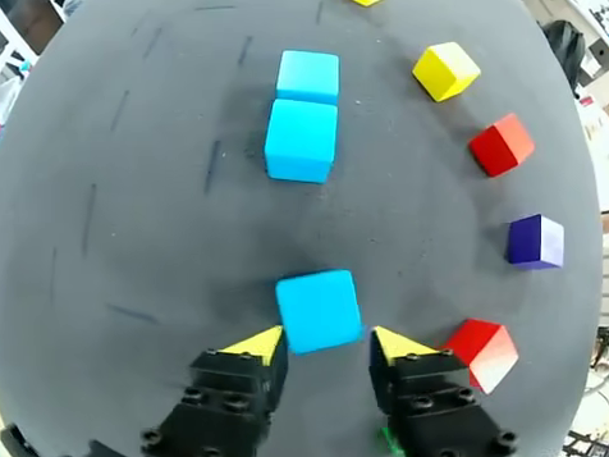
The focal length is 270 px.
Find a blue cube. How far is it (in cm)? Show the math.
Position in the image: (319, 306)
Endpoints: (282, 318), (357, 303)
Span in the image = √((357 − 282)² + (318 − 303)²) = 76 px
Real span ≈ 3.1 cm
Distance from the camera = focal length × real span / span in the image = 270 × 3.1 / 76 = 11.0 cm
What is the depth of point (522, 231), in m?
0.145
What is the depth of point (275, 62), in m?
0.151
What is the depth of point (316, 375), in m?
0.125
